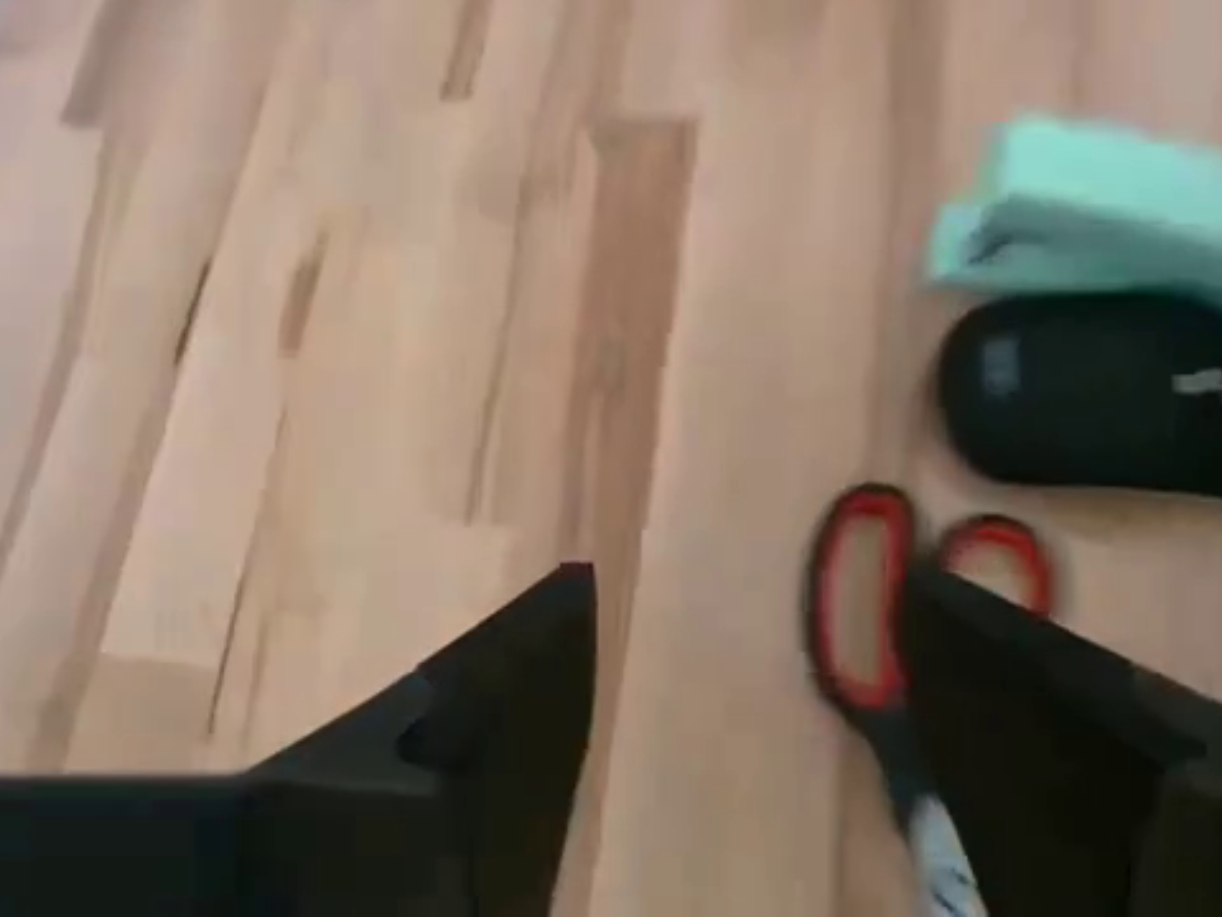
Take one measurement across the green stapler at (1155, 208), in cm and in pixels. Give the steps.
Physical size ≈ 4.2 cm
Endpoints: (1145, 286), (1165, 140)
Size in the image = √((1165 − 1145)² + (286 − 140)²) = 147 px
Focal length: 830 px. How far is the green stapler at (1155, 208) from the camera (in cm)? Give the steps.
Distance from the camera = focal length × physical size ÷ size in the image = 830 × 4.2 ÷ 147 = 23.7 cm
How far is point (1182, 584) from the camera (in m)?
0.244
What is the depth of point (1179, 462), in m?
0.237
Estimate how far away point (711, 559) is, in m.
0.262
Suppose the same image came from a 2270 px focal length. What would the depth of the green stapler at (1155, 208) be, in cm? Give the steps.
Distance from the camera = focal length × physical size ÷ size in the image = 2270 × 4.2 ÷ 147 = 64.9 cm
